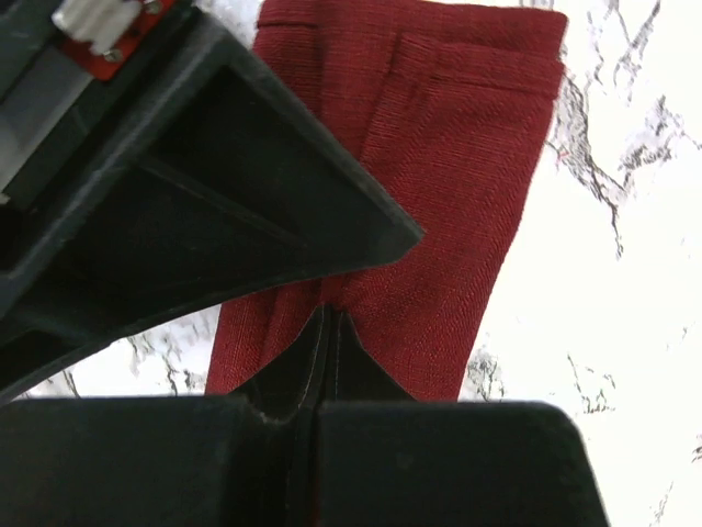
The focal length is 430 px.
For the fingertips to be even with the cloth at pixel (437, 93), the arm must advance 56 mm.
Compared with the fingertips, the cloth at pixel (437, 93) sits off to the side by 34 mm right.
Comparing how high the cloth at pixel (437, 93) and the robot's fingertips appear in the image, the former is higher.
